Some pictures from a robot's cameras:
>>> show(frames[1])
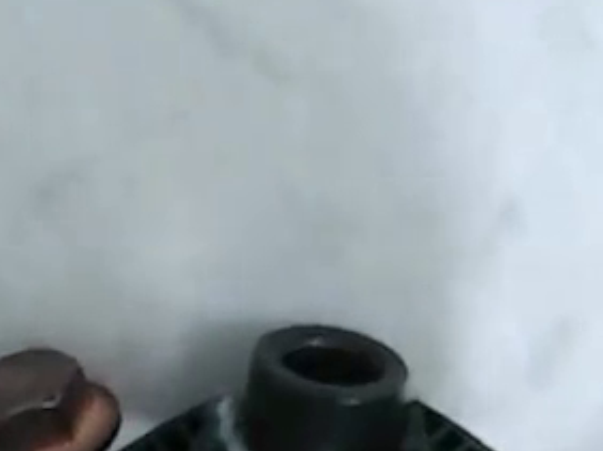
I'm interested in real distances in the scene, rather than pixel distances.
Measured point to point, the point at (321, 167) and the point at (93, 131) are 2.5cm apart.
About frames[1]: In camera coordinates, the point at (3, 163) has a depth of 10.5cm.
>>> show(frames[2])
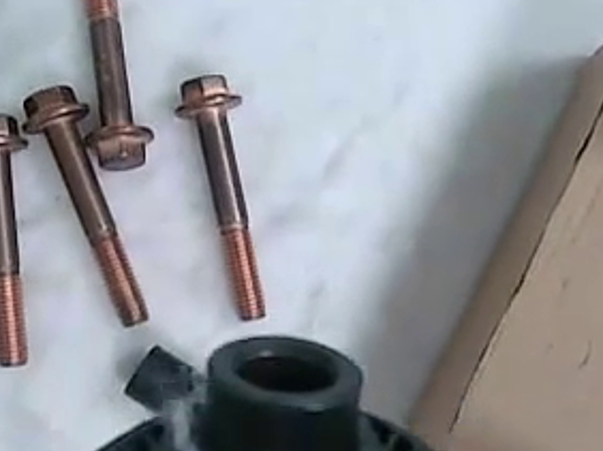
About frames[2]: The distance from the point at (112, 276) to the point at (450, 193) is 10.7cm.
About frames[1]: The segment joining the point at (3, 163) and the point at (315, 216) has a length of 3.4cm.
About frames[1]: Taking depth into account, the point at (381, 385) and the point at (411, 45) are 3.5cm apart.
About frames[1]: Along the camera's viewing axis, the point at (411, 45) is 10.0cm out.
